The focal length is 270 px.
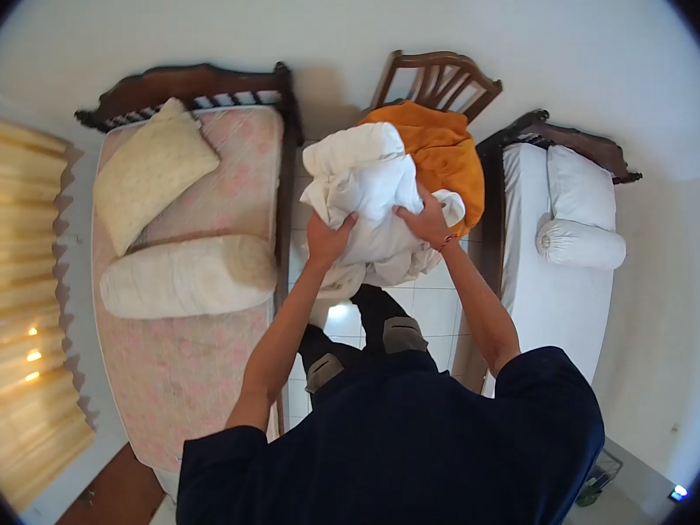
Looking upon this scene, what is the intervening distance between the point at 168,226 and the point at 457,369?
1787 millimetres

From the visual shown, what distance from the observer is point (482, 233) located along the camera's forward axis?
1271 millimetres

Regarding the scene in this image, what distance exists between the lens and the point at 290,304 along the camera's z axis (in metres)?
0.460

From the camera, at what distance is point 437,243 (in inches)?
21.03

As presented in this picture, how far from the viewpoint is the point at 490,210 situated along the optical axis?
1.209 meters

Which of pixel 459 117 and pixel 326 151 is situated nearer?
pixel 326 151

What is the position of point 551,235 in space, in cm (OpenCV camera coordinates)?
(85.3, -11.3, 90.2)

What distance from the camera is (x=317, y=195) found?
1.683 ft

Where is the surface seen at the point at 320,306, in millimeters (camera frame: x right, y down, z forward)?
(-165, 250, 1510)

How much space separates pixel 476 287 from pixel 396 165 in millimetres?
282

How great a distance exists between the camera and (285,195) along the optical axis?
1.057 meters

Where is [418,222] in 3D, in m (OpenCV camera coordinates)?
(0.139, -0.080, 0.531)

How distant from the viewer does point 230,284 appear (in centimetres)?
82.9

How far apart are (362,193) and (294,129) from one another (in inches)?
28.40

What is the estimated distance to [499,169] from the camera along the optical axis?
1.112 meters

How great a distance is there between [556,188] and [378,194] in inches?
41.41

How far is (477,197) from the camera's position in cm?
96.7

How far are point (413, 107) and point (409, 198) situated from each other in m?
0.546

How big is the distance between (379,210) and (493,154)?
0.988 metres
